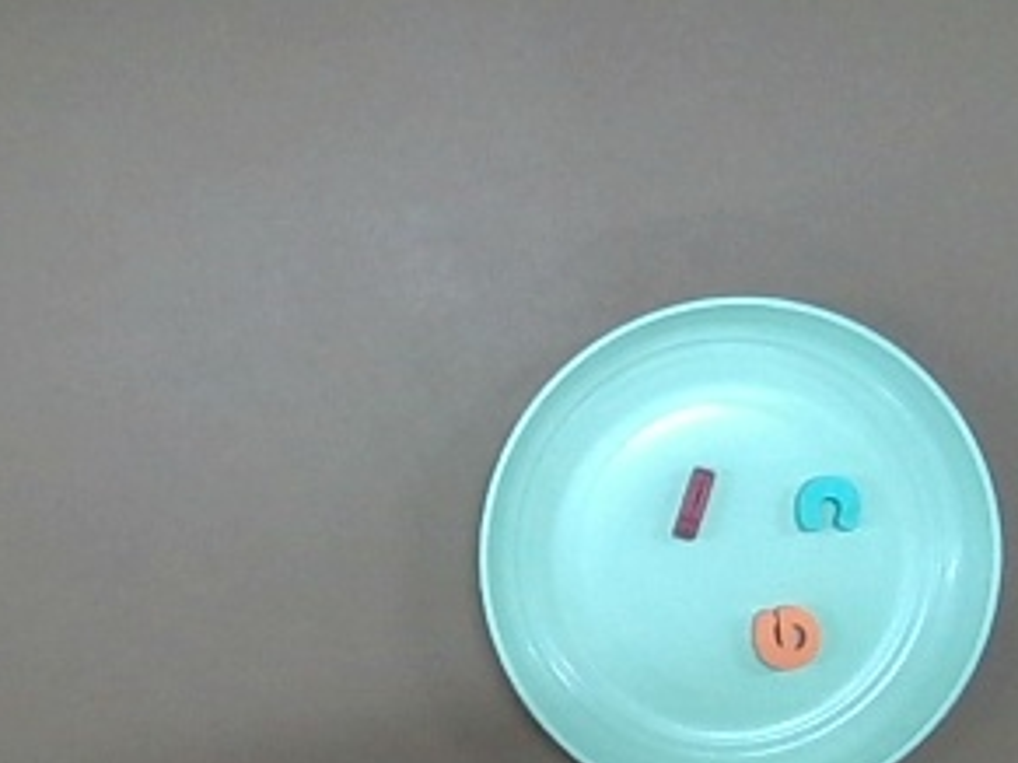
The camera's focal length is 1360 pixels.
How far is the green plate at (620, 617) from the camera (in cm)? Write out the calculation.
Real size: about 19.6 cm
Edge pixels: (481, 556), (998, 556)
Size in the image = 998 - 481 = 517 px
Depth = focal length * real size / size in the image = 1360 * 19.6 / 517 = 51.6 cm
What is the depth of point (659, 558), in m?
0.53
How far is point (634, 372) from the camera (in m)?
0.52
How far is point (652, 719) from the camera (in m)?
0.53
